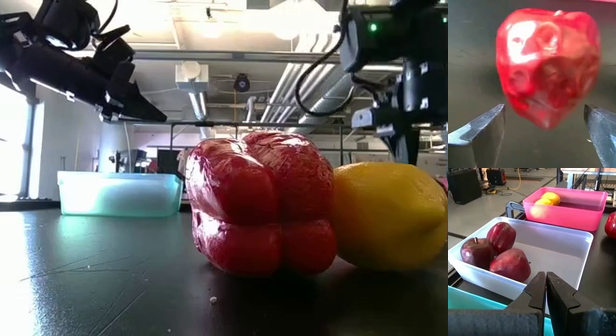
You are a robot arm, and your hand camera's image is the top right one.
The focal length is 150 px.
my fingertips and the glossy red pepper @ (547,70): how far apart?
3.7 cm

